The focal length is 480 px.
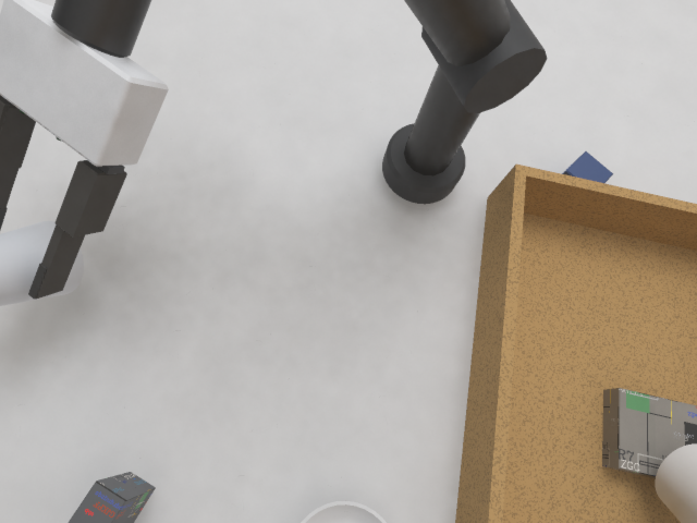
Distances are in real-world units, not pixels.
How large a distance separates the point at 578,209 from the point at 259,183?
1.155ft

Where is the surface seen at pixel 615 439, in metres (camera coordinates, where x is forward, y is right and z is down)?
(0.462, 0.253, 0.168)

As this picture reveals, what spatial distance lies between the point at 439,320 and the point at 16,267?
1.257ft

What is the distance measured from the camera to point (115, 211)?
504 millimetres

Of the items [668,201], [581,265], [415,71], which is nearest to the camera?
[668,201]

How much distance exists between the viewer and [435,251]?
532mm

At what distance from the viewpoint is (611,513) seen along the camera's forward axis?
46.0 centimetres

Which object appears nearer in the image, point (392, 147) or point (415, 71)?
point (392, 147)

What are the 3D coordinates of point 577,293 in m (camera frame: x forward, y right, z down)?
(0.532, 0.250, 0.035)

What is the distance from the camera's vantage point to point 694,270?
0.56 meters

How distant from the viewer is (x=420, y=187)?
0.52 m

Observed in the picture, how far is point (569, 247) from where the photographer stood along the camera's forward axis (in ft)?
1.80

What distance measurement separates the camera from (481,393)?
0.45 m

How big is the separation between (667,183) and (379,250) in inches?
14.62

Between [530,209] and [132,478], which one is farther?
[530,209]

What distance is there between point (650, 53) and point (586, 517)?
1.948ft

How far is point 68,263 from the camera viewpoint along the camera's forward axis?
363 mm
